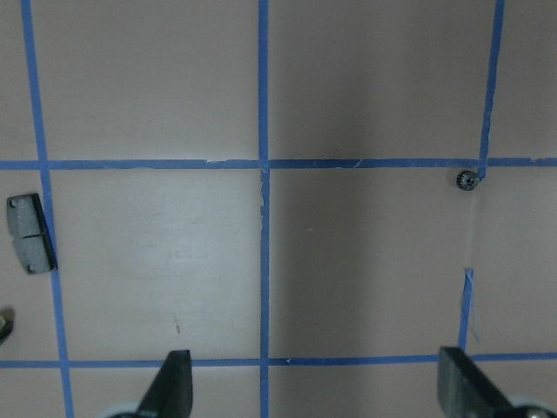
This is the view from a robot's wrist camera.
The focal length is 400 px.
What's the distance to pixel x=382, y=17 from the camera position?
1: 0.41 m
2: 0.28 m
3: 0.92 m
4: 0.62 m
1
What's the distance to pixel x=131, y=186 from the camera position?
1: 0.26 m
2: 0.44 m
2
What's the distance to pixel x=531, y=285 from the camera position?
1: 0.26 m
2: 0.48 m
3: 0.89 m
2
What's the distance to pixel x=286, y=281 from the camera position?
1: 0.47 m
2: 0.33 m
1
